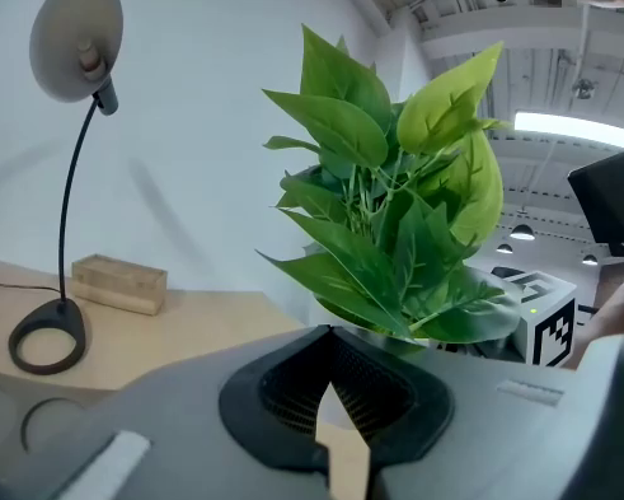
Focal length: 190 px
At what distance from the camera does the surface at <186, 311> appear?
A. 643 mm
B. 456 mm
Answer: B
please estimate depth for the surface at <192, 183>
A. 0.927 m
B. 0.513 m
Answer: B
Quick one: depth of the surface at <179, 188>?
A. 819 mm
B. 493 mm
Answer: B
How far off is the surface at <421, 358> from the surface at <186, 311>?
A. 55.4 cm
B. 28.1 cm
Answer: A
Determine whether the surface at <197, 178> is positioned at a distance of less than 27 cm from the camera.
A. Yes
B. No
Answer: B
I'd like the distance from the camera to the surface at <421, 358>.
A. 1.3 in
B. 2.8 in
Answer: B
